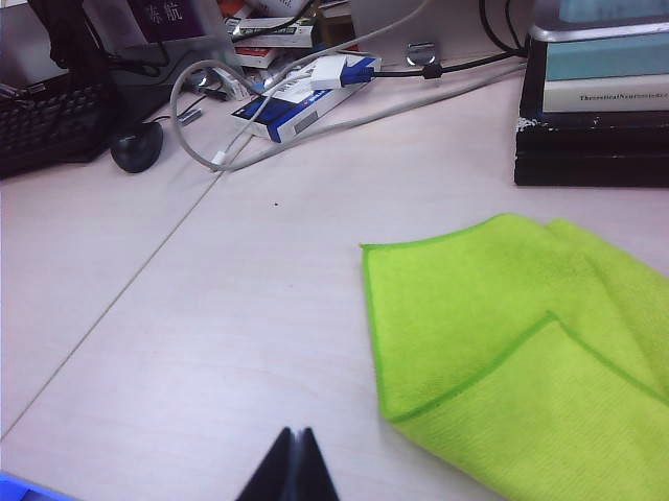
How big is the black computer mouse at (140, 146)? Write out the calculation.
Actual size: about 6.6 cm
Endpoints: (114, 159), (162, 137)
Size in pixels = sqrt((162 - 114)^2 + (159 - 137)^2) = 53 px
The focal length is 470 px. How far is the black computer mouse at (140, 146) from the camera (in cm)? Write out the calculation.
Distance from the camera = focal length * actual size / size in pixels = 470 * 6.6 / 53 = 58.5 cm
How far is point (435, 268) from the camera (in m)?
0.358
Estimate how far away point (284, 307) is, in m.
0.373
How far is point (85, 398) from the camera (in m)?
0.352
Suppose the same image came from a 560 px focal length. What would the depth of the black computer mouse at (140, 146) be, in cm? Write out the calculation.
Distance from the camera = focal length * actual size / size in pixels = 560 * 6.6 / 53 = 69.7 cm
